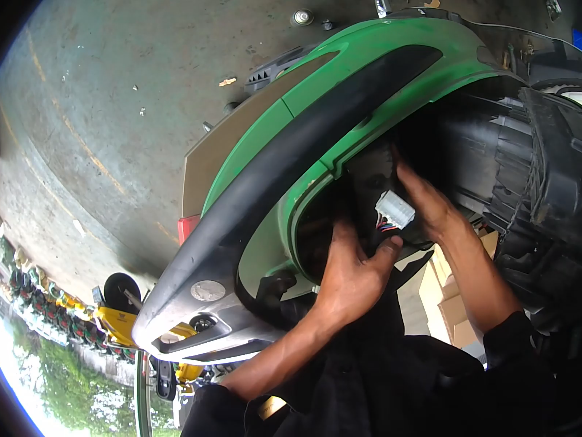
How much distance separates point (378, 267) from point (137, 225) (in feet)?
5.621

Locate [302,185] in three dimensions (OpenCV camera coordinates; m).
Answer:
(0.010, -0.031, 0.205)

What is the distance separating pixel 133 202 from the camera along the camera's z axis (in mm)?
1250

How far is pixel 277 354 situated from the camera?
22.3 centimetres

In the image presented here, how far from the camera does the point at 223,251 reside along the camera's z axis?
15.9 centimetres

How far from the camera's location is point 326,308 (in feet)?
0.676

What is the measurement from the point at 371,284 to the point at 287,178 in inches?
4.72

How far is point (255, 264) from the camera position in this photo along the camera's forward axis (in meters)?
0.277

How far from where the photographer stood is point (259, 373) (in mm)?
225

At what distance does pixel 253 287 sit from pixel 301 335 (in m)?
0.104

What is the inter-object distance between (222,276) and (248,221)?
5.5 centimetres

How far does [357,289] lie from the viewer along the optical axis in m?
0.191

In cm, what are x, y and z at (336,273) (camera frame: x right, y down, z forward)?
(4.4, 5.3, 20.9)

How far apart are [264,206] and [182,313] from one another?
14.3 cm

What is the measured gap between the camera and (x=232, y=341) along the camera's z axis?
0.850ft

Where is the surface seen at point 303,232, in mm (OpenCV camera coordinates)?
(16, 19, 294)

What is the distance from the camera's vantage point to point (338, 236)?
8.65 inches
